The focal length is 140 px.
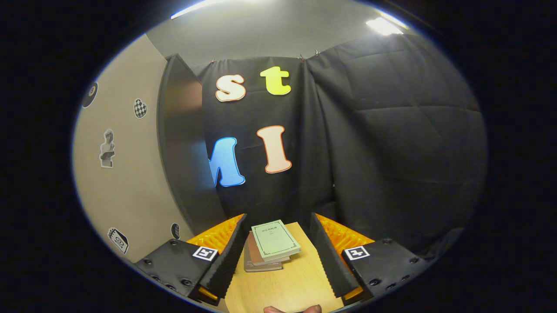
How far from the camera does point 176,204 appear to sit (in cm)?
24.4

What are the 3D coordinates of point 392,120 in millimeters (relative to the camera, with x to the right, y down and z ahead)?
(485, -194, 430)

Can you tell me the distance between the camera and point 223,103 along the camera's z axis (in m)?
0.664

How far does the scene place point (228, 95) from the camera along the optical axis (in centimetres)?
66.8

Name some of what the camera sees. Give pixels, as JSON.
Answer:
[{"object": "table", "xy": [283, 287]}]

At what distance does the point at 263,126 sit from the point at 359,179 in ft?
1.987

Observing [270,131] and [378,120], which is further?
[270,131]

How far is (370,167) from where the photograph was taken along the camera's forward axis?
1.878 ft

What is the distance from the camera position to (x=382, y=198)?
51.4 cm

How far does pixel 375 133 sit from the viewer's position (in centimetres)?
52.1

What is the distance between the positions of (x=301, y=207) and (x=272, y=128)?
22.01 inches

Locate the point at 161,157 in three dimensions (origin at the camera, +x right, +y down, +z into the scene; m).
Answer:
(-0.260, -0.007, 0.225)

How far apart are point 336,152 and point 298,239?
0.567 metres

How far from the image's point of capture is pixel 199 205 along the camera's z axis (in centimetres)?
35.2

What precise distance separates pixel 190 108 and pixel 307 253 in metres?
0.806

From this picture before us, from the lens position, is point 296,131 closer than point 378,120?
No

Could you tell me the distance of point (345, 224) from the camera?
0.701 meters
